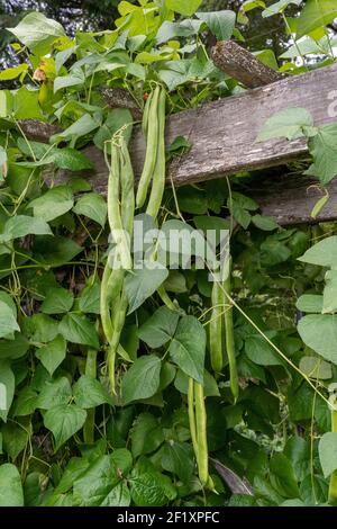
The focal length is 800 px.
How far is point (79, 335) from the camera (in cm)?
129.4
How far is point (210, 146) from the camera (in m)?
1.230
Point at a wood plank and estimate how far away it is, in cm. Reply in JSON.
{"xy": [243, 65], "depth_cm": 113.9}
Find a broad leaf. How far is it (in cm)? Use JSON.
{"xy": [189, 347], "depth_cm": 122.8}
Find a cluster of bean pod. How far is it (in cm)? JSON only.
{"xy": [120, 252], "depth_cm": 118.5}
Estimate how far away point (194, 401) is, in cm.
127.4
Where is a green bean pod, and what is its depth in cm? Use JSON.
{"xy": [230, 338], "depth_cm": 129.8}
